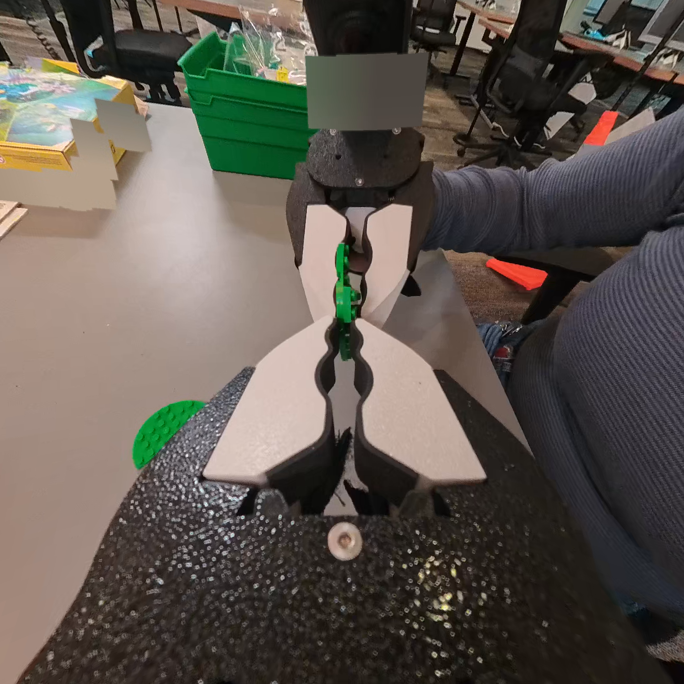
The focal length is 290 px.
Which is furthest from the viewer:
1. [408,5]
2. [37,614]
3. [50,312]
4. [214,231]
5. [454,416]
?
[214,231]

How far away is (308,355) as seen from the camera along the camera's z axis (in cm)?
10.1

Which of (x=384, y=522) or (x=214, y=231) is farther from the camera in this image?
(x=214, y=231)

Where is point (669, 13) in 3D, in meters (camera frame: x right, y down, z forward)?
(1.530, -1.537, 1.342)

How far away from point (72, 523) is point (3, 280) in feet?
0.87

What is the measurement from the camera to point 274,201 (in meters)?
0.44

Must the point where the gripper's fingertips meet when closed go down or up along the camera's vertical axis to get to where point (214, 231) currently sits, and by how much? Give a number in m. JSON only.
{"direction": "up", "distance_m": 0.138}

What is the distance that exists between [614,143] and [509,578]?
423 mm

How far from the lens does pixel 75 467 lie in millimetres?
207

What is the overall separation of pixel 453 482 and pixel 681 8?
2503 millimetres

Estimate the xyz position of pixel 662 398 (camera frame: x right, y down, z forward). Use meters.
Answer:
(0.239, 0.042, 0.214)

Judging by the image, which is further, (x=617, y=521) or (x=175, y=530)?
(x=617, y=521)

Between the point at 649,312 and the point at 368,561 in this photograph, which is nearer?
the point at 368,561

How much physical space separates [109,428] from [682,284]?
464mm

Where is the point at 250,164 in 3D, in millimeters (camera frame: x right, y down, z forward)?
(-146, -284, 459)

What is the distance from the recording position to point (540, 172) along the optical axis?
33.6cm

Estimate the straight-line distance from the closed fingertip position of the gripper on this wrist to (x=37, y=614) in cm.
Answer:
24.0

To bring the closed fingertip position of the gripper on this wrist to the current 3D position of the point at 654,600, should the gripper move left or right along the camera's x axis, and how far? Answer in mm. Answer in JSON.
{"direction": "right", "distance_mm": 272}

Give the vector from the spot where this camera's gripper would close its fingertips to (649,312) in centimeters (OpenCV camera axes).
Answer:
(25.2, -1.5, 9.1)

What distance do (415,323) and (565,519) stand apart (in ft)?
0.95

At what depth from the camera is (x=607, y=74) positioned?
2.36 meters

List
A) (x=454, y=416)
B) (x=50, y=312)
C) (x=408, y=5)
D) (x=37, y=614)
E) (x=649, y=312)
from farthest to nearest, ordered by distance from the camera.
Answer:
(x=50, y=312) > (x=649, y=312) > (x=37, y=614) > (x=408, y=5) > (x=454, y=416)

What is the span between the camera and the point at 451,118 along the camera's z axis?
3056mm

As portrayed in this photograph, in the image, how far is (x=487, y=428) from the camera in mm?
75

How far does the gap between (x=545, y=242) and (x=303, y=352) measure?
0.39 meters

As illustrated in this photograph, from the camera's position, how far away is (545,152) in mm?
2655

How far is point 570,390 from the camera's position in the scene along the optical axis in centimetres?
28.4
